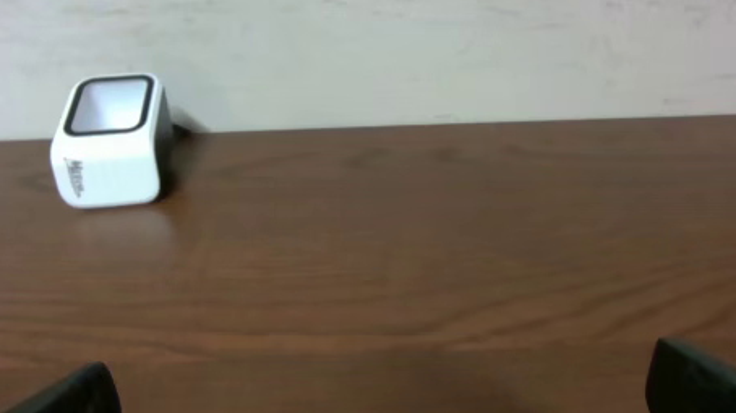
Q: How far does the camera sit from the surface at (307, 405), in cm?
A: That's 28.8 centimeters.
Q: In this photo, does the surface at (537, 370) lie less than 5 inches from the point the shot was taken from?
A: no
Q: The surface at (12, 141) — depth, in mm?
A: Around 605 millimeters.
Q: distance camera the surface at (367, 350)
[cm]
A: Estimated at 32.2 centimeters.
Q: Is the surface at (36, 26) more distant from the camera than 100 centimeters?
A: no
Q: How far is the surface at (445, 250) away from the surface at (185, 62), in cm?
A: I'd say 36.4 centimeters.
